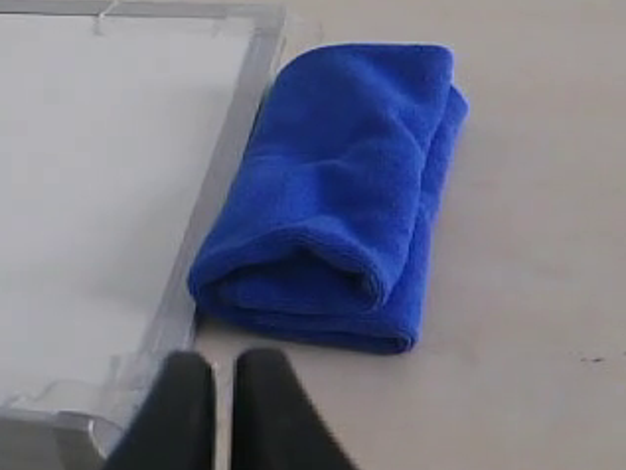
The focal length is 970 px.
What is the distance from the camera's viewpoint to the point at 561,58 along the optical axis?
48.2cm

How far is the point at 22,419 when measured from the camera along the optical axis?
0.294m

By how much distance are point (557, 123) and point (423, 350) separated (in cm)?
14.8

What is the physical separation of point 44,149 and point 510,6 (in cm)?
25.7

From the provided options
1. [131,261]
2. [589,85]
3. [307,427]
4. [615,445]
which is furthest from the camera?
[589,85]

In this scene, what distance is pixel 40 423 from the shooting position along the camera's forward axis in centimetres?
29.3

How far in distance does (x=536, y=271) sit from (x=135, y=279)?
151 millimetres

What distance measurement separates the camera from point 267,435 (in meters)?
0.097

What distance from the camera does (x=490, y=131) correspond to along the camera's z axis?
1.440 ft

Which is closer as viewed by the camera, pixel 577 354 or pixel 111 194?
pixel 577 354

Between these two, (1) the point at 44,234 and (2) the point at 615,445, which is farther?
(1) the point at 44,234

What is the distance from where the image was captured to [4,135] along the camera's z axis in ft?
1.483

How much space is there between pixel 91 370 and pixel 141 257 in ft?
0.190

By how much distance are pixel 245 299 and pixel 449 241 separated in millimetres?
90

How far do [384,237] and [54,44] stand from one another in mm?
259

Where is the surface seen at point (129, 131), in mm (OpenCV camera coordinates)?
(-86, -48, 449)

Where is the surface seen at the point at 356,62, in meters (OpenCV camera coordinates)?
(0.019, -0.075, 0.420)

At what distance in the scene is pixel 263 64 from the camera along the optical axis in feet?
1.590

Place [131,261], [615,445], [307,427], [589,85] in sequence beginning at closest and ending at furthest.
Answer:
[307,427]
[615,445]
[131,261]
[589,85]

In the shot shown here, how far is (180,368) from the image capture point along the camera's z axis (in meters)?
0.113

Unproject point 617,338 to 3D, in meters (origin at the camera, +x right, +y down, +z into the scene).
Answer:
(0.103, 0.035, 0.348)

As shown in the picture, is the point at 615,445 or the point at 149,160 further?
the point at 149,160

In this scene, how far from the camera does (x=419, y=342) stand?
35.0 centimetres
